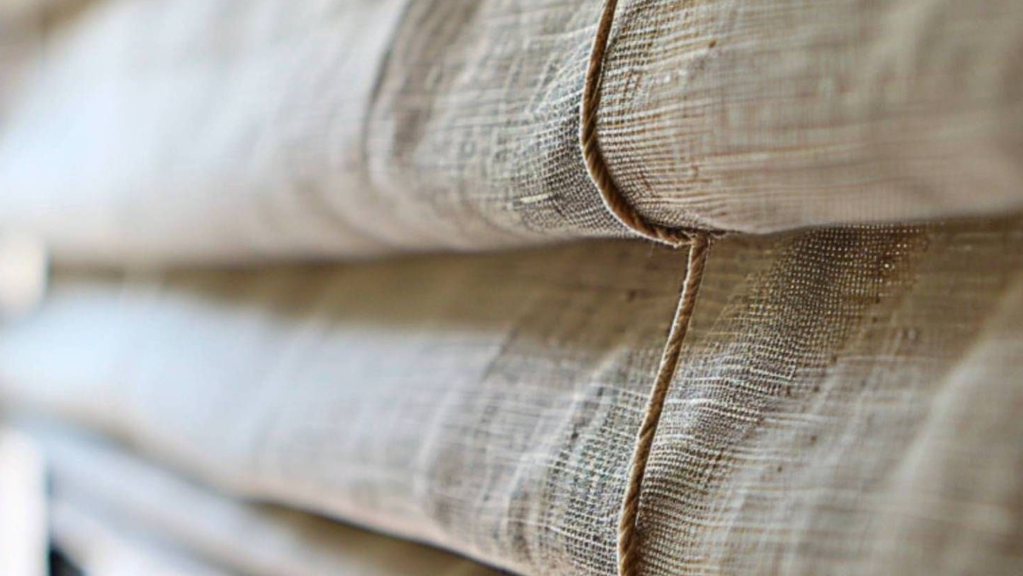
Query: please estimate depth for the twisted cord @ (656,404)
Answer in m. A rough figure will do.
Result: 0.24 metres
